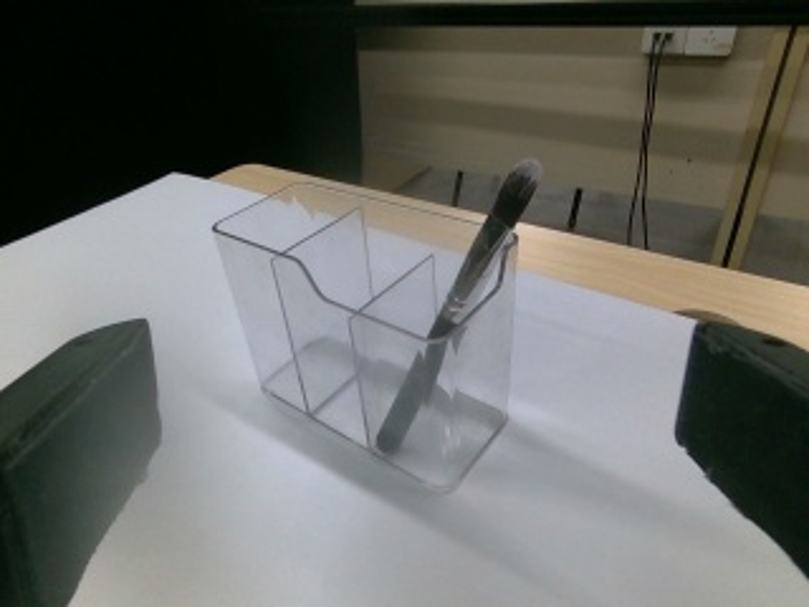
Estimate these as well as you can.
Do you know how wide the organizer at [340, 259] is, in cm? 13.2 centimetres
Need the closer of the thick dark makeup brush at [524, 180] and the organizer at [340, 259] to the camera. the thick dark makeup brush
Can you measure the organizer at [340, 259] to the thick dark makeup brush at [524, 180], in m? 0.098 metres
